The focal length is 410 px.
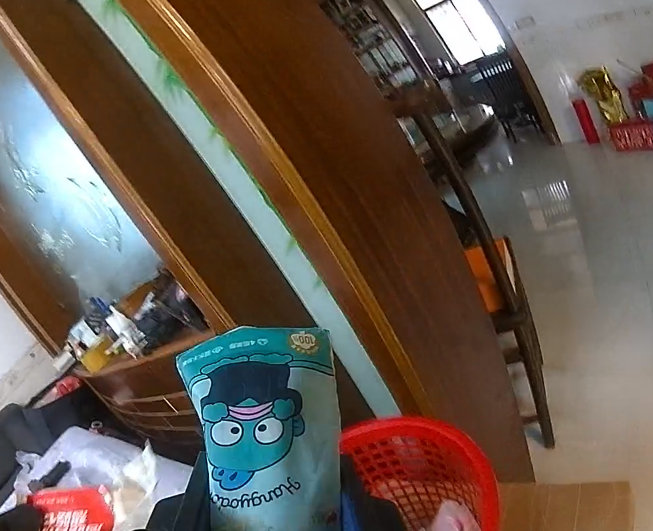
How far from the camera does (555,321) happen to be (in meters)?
1.508

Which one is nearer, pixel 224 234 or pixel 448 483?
pixel 448 483

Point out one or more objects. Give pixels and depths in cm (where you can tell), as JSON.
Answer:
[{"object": "red packet", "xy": [68, 524]}, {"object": "chair", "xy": [506, 311], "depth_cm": 88.4}, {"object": "cardboard-covered stool", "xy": [579, 530], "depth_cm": 29.3}, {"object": "teal tissue pack", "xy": [270, 444], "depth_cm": 10.2}]

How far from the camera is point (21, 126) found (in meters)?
0.823

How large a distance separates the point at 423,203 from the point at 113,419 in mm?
1535

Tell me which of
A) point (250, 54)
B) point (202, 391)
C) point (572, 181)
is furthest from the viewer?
point (572, 181)

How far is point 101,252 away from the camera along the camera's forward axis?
0.994m

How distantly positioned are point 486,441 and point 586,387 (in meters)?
0.800

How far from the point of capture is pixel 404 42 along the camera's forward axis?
144.74 inches

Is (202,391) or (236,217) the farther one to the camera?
(236,217)

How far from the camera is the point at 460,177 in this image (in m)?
0.750

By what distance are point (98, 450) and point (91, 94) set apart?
0.697 m

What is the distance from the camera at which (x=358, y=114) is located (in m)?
0.521

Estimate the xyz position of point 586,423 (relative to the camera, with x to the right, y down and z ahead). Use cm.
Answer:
(83.6, 42.8, 102.0)

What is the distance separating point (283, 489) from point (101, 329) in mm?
1165

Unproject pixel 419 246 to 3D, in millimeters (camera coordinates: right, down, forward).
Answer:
(128, -30, 553)

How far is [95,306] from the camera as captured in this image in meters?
1.099

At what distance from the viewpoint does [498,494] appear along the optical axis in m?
0.220
